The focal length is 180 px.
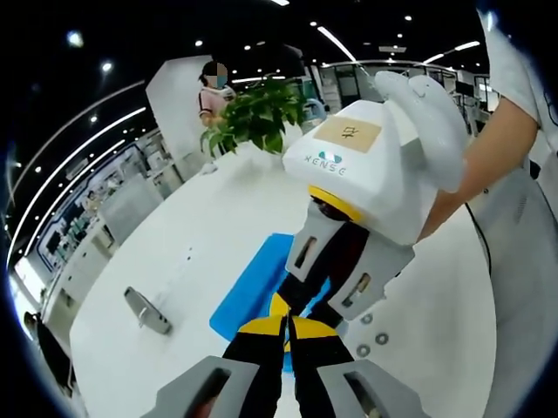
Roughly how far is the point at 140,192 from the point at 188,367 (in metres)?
1.405

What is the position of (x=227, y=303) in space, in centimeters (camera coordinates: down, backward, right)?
(10.1, -20.8, -7.4)

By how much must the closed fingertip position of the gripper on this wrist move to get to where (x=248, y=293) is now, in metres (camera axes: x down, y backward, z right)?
(0.037, -0.120, -0.056)

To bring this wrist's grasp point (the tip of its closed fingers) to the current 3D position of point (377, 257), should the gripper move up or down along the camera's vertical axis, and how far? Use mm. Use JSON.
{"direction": "up", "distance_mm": 37}

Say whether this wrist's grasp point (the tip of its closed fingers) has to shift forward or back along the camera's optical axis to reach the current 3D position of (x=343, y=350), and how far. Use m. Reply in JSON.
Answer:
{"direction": "back", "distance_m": 0.055}

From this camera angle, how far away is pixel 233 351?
6.1cm

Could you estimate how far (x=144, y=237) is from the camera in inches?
22.16

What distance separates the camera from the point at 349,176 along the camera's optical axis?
2.38 inches

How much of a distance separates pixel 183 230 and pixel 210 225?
0.113 metres

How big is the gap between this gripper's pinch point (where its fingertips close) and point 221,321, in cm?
13.2

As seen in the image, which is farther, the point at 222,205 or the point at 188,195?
the point at 188,195

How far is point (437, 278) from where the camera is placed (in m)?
0.193

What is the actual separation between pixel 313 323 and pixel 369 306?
0.129ft

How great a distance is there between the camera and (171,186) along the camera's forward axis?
2.955 m

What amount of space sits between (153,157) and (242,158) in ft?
9.278

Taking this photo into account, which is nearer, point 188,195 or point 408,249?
point 408,249

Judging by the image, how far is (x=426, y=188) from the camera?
0.205 feet

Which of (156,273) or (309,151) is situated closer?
(309,151)

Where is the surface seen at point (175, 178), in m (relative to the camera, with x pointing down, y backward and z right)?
(-0.873, -3.030, -2.171)

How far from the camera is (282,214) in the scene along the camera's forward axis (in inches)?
16.42

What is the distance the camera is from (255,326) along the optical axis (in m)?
0.089

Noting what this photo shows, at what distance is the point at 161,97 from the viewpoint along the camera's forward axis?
2.174 meters

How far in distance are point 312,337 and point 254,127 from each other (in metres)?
0.585

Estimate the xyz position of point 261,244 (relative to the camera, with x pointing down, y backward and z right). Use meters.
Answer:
(0.041, -0.361, -0.051)

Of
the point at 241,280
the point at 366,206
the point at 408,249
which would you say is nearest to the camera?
the point at 366,206

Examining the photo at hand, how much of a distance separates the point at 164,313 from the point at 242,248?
0.223m

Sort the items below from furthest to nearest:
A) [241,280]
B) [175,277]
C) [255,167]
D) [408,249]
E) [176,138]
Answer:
1. [176,138]
2. [255,167]
3. [175,277]
4. [241,280]
5. [408,249]
